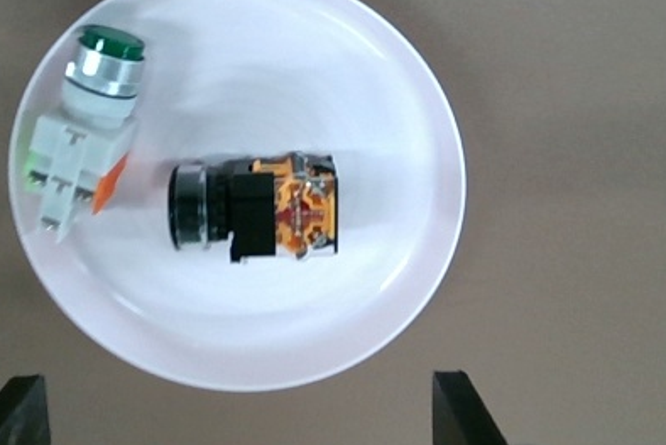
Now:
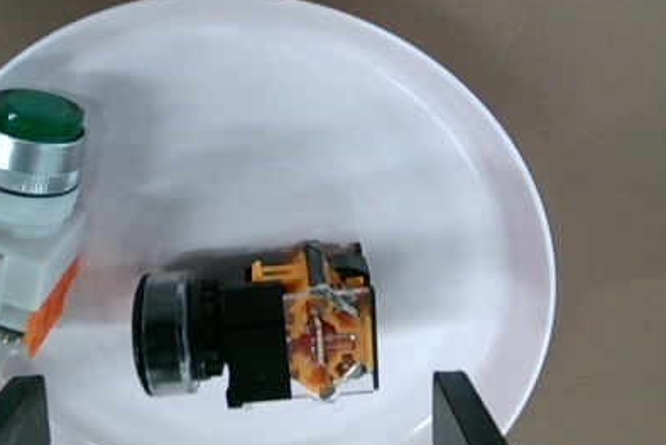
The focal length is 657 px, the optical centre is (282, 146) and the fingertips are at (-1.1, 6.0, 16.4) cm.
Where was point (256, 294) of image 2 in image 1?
[255, 178]
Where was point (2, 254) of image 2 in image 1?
[85, 134]
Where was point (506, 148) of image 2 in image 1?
[436, 90]
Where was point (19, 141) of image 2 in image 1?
[103, 56]
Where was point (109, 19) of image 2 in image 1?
out of view
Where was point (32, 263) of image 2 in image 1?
[106, 141]
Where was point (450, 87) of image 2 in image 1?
[400, 44]
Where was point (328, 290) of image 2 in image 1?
[306, 176]
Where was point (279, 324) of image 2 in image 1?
[270, 199]
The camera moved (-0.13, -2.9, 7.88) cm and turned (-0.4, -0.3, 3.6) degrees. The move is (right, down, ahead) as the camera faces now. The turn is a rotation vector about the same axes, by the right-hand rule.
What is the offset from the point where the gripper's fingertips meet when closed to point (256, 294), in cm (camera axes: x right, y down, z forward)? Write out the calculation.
In image 1: (255, 178)
Lens distortion: small
Corrected for the turn = (255, 178) rotated by (0.4, 0.3, -3.6) degrees = (260, 175)
Parallax in y = 175 - 294 = -119 px
Pixels from centre = 175 - 146 = 29 px
Depth = (focal length * move down - pixels from centre * move ahead) / parallax = (657 * (-2.9) - 29 * 7.88) / (-119) = (-1905.3 - 228.52) / (-119) = -2133.82 / (-119) = 17.9 cm
Right of the camera = (x - centre x) * depth / focal length = (256 - 282) * 17.9 / 657 = -0.7 cm
Down from the camera = (y - centre y) * depth / focal length = (294 - 146) * 17.9 / 657 = 4.0 cm
Offset = (right, down, depth) - fingertips = (-0.7, 4.0, 17.9) - (-1.1, 6.0, 16.4) = (0.4, -2.0, 1.5) cm
If I closed now, would that point be between the fingertips? no
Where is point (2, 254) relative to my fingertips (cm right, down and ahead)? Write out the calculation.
In image 1: (85, 134)
Lens distortion: small
Corrected for the turn = (85, 134) rotated by (0.4, 0.3, -3.6) degrees = (88, 142)
Parallax in y = 142 - 254 = -112 px
Pixels from centre = 142 - 146 = -4 px
Depth = (focal length * move down - pixels from centre * move ahead) / parallax = (657 * (-2.9) - (-4) * 7.88) / (-112) = (-1905.3 - (-31.52)) / (-112) = -1873.78 / (-112) = 16.7 cm
Right of the camera = (x - centre x) * depth / focal length = (2 - 282) * 16.7 / 657 = -7.1 cm
Down from the camera = (y - centre y) * depth / focal length = (254 - 146) * 16.7 / 657 = 2.7 cm
Offset = (right, down, depth) - fingertips = (-7.1, 2.7, 16.7) - (-1.1, 6.0, 16.4) = (-6.0, -3.3, 0.3) cm
If I closed now, would that point be between the fingertips? no
